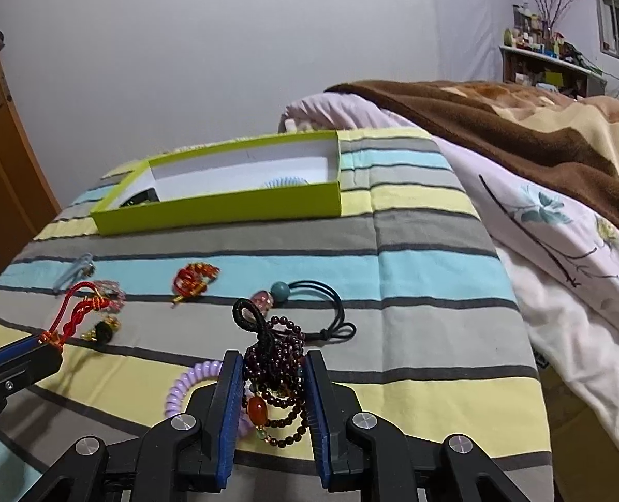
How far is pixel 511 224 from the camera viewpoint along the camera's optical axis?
36.8cm

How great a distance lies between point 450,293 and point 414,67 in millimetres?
1753

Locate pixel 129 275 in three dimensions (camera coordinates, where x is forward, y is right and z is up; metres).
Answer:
(0.252, -0.161, -0.019)

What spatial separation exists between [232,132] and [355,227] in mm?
1250

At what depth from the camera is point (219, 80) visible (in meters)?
1.190

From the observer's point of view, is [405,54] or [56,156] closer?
[56,156]

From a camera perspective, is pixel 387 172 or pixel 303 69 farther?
pixel 303 69

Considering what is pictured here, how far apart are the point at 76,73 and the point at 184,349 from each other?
137.3 cm

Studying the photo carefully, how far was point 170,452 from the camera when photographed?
0.187ft

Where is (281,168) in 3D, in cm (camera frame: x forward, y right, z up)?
(38.0, -3.3, 10.2)

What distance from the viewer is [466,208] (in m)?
0.271

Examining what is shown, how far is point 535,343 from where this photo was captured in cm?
30.0

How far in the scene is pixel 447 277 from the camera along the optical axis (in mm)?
206

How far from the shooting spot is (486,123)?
0.541m

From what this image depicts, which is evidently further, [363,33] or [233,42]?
[363,33]

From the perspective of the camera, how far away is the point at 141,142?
1.186 meters

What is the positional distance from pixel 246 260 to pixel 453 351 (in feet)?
0.544

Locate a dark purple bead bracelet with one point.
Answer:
[277, 373]
